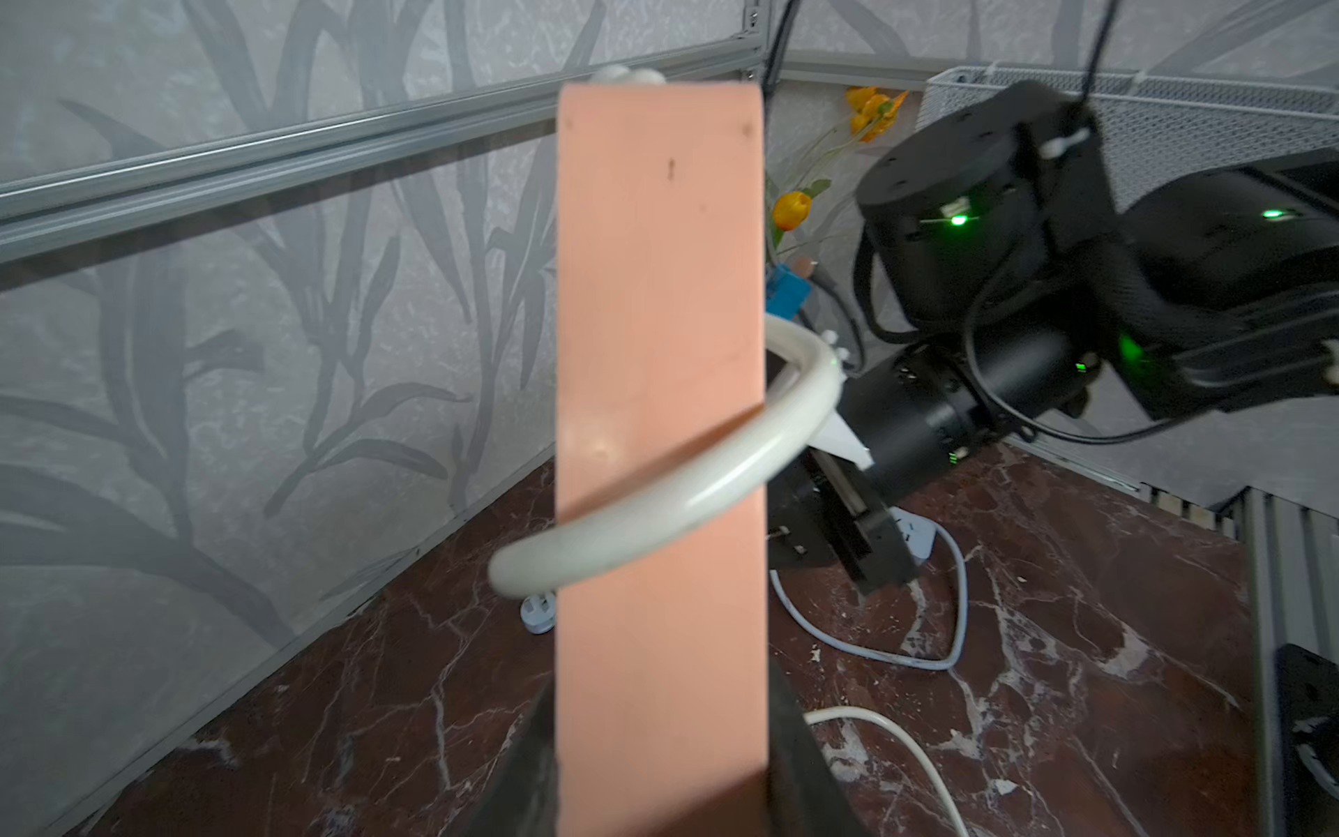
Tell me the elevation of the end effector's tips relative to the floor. About 14.3 inches
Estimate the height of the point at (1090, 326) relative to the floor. About 14.1 inches
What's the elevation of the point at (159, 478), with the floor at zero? About 7.9 inches
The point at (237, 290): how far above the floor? About 12.0 inches
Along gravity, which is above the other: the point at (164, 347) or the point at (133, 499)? The point at (164, 347)
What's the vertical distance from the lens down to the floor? About 18.3 inches
